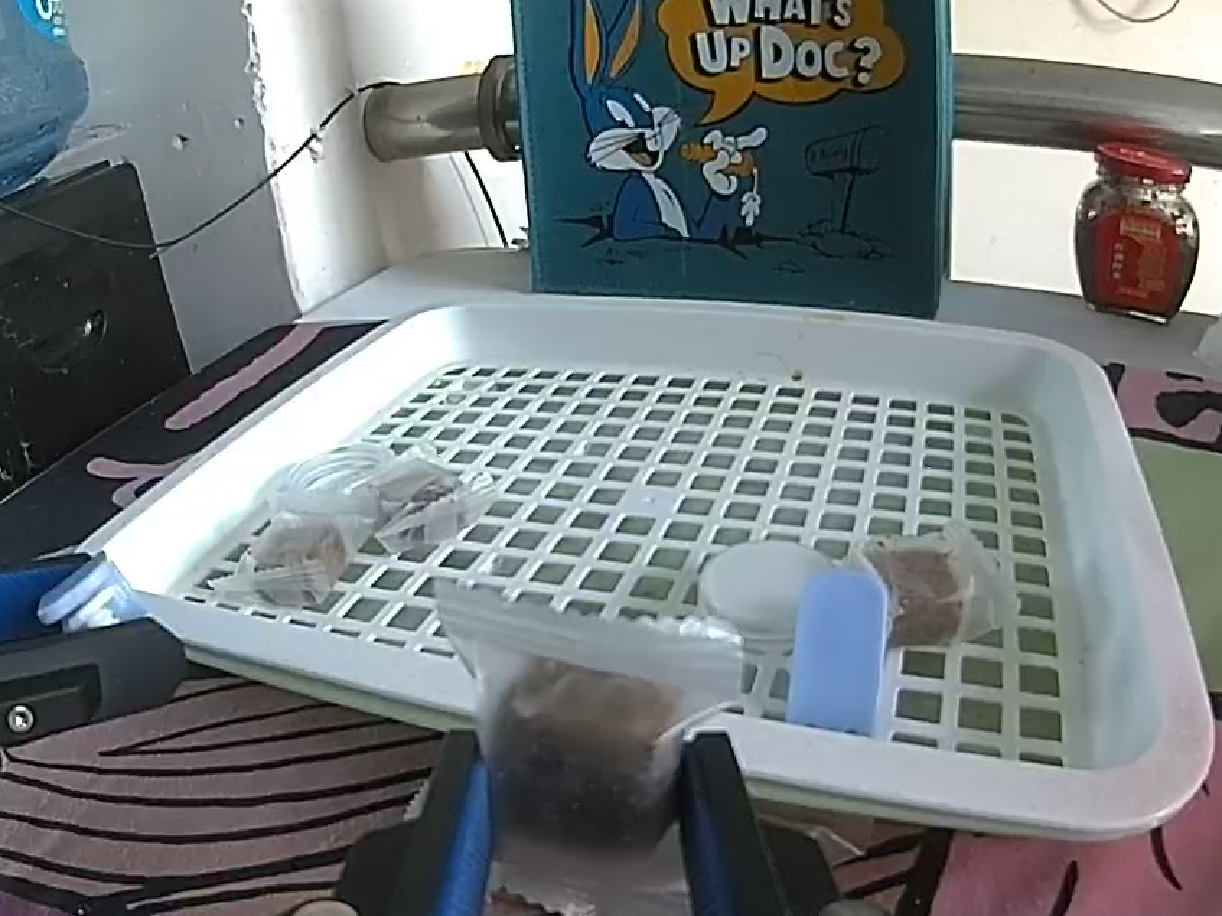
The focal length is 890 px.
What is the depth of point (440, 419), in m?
0.368
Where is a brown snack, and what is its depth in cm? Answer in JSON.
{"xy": [579, 746], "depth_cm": 11.0}
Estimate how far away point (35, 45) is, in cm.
41.5
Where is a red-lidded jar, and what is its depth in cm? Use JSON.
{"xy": [1140, 225], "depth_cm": 42.7}
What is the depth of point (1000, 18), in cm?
123.8
